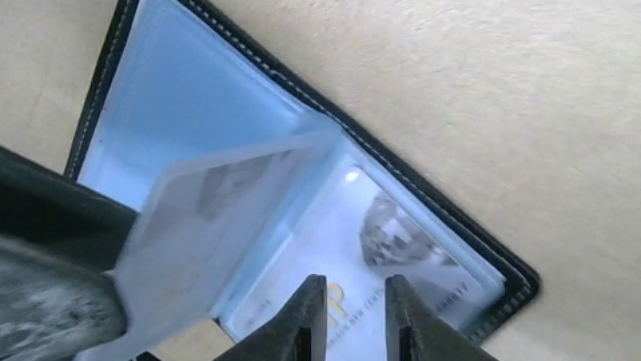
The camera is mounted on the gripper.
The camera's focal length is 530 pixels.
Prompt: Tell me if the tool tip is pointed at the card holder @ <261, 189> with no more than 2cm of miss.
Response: Nope.

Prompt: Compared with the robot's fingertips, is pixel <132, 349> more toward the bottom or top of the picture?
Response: Bottom.

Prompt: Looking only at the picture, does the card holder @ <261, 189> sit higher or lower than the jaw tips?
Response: Higher.

